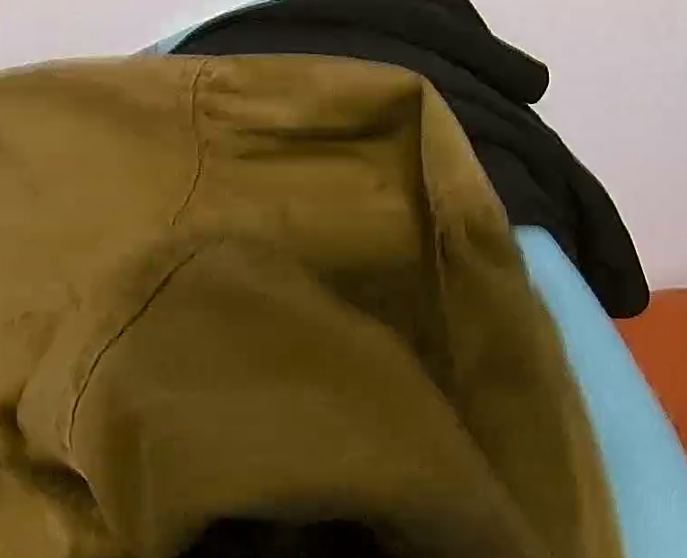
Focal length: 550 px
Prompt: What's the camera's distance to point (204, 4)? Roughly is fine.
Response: About 0.31 m.

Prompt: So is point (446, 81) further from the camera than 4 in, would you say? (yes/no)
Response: Yes.

